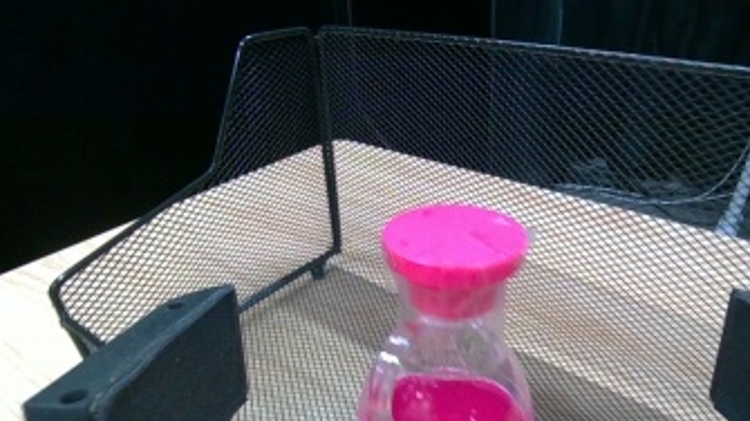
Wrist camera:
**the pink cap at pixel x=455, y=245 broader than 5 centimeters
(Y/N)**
N.

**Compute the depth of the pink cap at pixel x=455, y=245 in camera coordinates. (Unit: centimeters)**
13.6

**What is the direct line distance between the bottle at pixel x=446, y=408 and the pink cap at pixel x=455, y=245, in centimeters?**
5.1

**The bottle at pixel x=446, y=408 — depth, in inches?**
5.9

